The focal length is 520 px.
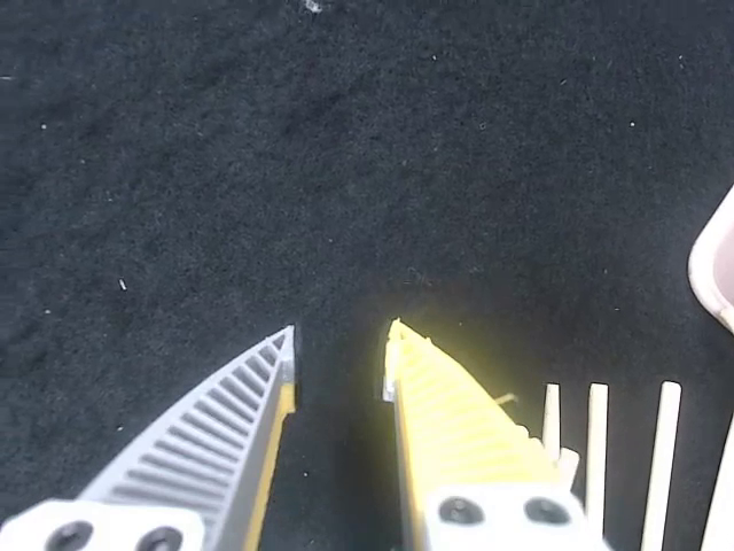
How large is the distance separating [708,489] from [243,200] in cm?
19.0

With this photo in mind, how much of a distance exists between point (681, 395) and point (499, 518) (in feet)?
0.48

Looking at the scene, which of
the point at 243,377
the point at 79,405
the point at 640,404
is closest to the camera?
the point at 243,377

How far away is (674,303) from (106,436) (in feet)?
0.65

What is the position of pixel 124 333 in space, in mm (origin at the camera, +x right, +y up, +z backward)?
(-70, -20, -161)

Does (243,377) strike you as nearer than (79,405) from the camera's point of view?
Yes

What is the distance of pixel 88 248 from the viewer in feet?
0.54

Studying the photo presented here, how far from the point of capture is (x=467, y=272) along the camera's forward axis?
18.1 cm

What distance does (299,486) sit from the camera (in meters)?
0.16

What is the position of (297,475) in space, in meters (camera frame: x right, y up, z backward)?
(-0.017, -0.064, -0.162)

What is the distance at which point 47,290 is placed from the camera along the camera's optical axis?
0.523ft

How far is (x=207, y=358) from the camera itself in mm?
164

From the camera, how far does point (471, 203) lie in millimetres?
185

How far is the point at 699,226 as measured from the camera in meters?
0.20

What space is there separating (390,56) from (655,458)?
16.9 centimetres

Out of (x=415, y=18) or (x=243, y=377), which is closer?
(x=243, y=377)

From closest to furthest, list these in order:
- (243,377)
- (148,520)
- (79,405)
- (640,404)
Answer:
1. (148,520)
2. (243,377)
3. (79,405)
4. (640,404)

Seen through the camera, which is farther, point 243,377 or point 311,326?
point 311,326

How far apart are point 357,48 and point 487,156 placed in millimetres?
61

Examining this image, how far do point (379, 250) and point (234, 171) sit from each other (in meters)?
0.06

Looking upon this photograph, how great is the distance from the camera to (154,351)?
16.1 centimetres

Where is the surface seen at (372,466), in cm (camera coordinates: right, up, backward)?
(0.6, -6.3, -16.6)

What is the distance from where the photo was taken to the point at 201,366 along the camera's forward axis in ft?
0.54
